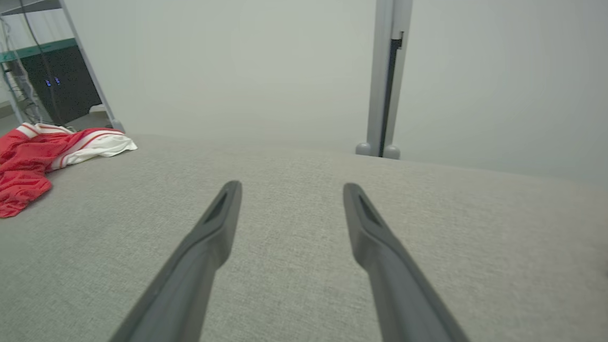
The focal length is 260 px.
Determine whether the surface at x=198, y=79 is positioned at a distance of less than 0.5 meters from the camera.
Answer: Nope.
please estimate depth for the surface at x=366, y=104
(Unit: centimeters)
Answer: It's roughly 62.5 centimeters from the lens.
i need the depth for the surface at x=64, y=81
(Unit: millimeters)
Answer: Looks like 1741 millimeters.
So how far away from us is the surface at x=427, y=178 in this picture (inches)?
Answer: 13.2 inches.
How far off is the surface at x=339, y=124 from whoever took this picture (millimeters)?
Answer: It's about 676 millimeters away.
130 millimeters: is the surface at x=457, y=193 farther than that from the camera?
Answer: Yep.
